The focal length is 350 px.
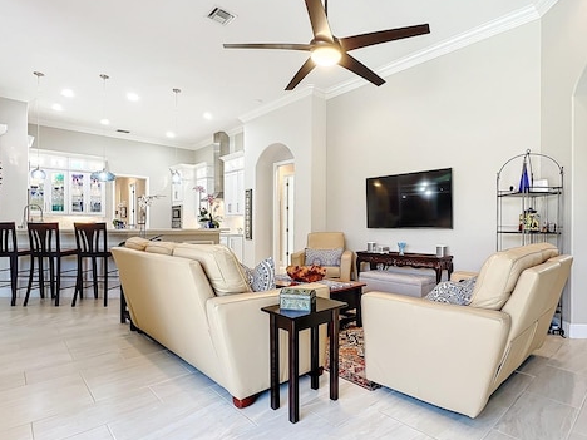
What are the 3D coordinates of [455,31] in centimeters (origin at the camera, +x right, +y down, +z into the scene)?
(195, -223, 405)

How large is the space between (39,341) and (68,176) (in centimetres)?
612

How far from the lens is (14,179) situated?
6.78m

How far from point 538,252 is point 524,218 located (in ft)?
5.36

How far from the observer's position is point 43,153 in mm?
8303

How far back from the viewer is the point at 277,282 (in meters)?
3.17

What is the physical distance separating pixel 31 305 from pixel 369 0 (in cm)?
560

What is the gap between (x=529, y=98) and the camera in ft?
11.8

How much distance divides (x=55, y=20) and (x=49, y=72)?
1769mm

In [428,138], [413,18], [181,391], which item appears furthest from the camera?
[428,138]

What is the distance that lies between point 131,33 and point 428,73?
3703mm

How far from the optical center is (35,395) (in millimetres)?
2419

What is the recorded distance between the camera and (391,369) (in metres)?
2.13

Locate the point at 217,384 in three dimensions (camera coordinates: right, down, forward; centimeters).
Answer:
(-51, 114, 247)

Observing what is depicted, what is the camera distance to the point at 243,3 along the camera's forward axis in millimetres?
3711

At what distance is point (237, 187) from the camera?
27.3ft

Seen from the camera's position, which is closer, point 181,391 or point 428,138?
point 181,391

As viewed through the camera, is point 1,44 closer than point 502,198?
No

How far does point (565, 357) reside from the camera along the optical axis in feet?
8.76

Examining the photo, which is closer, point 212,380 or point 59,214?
point 212,380

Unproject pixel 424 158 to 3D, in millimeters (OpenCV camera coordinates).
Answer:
(1802, -832, 4652)

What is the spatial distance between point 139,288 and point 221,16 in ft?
9.70

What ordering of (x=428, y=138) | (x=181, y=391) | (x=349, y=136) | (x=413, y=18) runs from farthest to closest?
(x=349, y=136), (x=428, y=138), (x=413, y=18), (x=181, y=391)
